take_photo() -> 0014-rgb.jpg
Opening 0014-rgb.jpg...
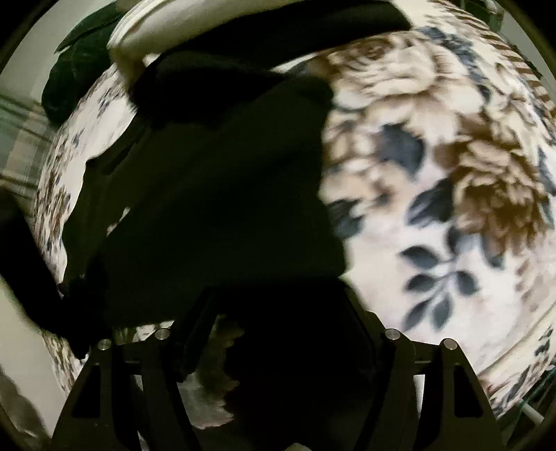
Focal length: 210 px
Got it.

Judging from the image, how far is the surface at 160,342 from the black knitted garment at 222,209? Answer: Roughly 4.6 in.
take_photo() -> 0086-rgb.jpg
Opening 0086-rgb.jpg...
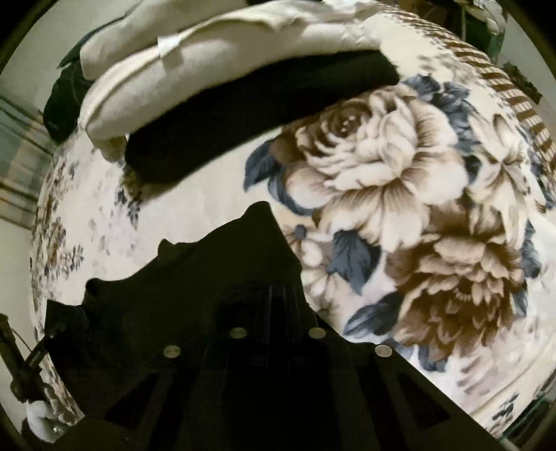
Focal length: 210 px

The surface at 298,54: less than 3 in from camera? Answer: No.
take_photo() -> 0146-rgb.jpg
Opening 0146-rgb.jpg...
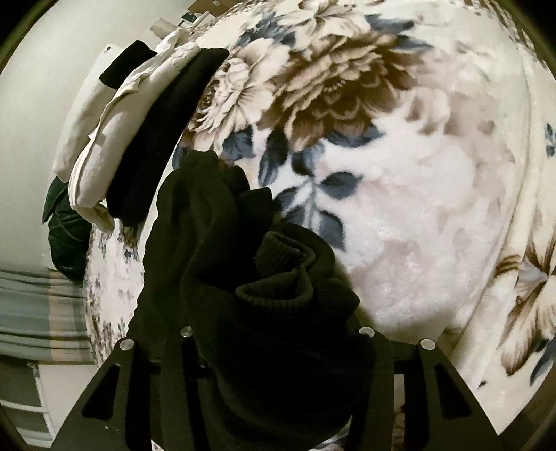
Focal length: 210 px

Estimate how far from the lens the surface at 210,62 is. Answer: Roughly 10.2 in.
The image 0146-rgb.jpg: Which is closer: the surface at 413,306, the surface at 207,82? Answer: The surface at 413,306.
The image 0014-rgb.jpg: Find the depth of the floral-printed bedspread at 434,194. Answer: Roughly 5.0 in.
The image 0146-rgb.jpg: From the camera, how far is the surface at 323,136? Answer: Roughly 6.1 in.
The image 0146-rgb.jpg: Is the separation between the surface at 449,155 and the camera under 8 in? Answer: Yes.
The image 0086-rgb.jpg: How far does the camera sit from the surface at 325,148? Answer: Roughly 7.8 in.
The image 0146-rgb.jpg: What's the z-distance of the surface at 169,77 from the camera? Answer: Roughly 9.6 in.
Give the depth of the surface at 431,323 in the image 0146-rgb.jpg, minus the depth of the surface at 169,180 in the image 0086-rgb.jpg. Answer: -5.9 in.
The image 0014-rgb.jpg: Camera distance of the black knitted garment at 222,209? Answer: Roughly 6.5 in.
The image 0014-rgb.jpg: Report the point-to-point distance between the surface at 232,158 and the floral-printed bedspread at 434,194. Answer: Roughly 6.3 in.
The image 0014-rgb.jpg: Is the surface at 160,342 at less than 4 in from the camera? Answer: Yes.
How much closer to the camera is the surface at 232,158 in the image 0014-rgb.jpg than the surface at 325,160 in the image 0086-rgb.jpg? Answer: 1.5 in.
